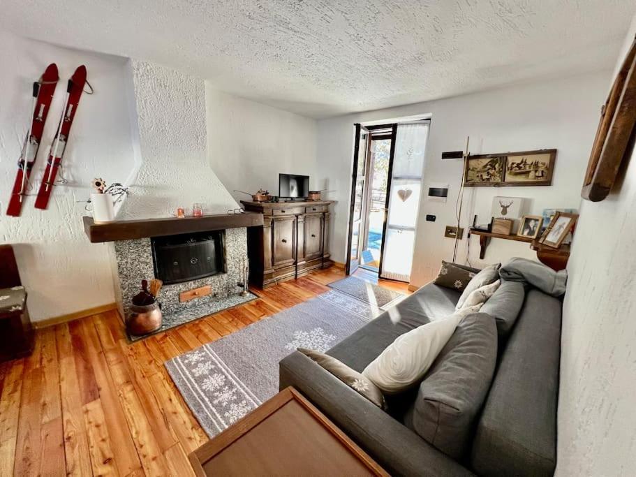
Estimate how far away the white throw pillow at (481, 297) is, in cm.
169.4
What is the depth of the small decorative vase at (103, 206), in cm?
211.5
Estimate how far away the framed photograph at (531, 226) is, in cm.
247.9
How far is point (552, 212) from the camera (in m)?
2.41
